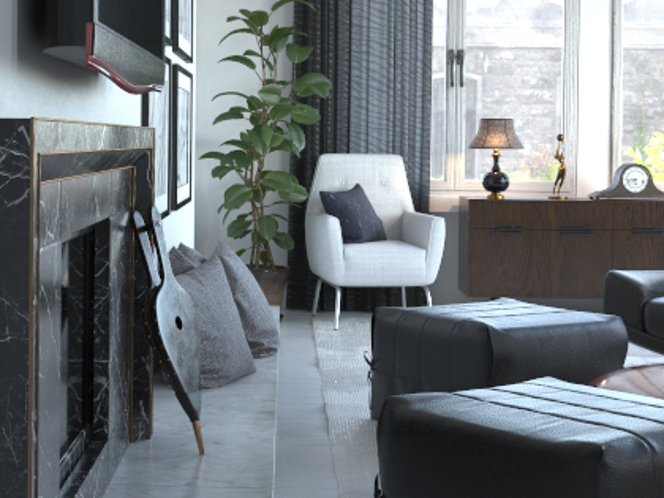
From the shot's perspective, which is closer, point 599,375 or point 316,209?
point 599,375

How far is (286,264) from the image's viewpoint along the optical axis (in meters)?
7.44

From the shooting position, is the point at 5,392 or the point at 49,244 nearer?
the point at 5,392

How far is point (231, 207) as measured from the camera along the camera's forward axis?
6.59 meters

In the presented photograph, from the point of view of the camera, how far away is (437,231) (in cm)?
669

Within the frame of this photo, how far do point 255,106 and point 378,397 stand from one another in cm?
247

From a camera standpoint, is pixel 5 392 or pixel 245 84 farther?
pixel 245 84

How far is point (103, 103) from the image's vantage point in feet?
10.0

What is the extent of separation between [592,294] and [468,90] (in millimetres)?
1254

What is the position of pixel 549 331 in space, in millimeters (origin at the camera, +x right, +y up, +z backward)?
(625, -235, -4154)

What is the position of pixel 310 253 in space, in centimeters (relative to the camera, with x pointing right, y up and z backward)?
(-11, -2, -698)

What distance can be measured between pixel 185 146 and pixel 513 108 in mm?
2565

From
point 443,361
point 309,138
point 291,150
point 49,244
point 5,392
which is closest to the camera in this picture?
point 5,392

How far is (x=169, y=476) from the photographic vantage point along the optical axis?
3086 mm

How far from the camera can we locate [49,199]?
7.12 feet

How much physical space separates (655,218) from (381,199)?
133cm

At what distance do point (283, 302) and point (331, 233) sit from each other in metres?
0.97

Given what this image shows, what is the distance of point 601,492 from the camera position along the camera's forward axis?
8.18ft

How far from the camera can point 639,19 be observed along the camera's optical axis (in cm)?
742

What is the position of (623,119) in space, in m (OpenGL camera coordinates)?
(1.52, 0.68, -7.46)

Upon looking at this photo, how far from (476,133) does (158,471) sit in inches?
181

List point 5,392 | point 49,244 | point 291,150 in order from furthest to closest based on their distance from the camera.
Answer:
point 291,150 → point 49,244 → point 5,392

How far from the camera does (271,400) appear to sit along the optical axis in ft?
13.1
